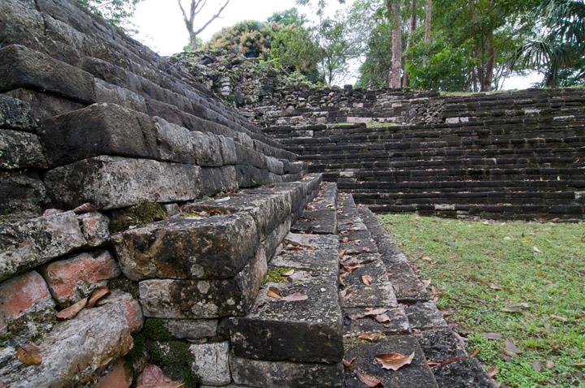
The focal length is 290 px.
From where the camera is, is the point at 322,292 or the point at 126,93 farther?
the point at 126,93

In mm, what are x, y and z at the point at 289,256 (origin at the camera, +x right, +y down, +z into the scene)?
(-19, 420, 1950)

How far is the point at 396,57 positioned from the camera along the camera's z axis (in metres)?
16.0

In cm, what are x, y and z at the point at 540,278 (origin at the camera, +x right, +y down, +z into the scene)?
(258, 88, 300)

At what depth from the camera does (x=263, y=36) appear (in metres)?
25.3

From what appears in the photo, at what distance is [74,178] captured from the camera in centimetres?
120

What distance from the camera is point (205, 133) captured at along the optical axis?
223 cm

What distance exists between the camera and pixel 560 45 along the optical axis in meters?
13.0

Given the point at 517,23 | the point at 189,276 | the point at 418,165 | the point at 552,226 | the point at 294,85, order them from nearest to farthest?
the point at 189,276 < the point at 552,226 < the point at 418,165 < the point at 294,85 < the point at 517,23

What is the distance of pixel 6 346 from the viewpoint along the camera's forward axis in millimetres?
854

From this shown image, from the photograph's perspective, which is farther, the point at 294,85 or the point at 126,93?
the point at 294,85

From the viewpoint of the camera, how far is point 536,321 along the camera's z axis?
2.22 metres

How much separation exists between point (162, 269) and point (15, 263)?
18.3 inches

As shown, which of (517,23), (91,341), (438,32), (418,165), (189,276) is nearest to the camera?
(91,341)

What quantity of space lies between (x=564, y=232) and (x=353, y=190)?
13.4ft

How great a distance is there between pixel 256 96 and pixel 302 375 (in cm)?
1277

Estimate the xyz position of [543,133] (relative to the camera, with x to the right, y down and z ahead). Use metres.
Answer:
(7.10, -1.71, 8.17)

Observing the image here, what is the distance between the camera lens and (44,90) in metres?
1.28

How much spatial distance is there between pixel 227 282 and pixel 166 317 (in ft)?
1.14

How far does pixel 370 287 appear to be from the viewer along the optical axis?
2.04 m

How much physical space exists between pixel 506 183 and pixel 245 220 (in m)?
7.73

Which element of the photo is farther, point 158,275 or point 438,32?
point 438,32

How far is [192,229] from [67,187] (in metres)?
0.56
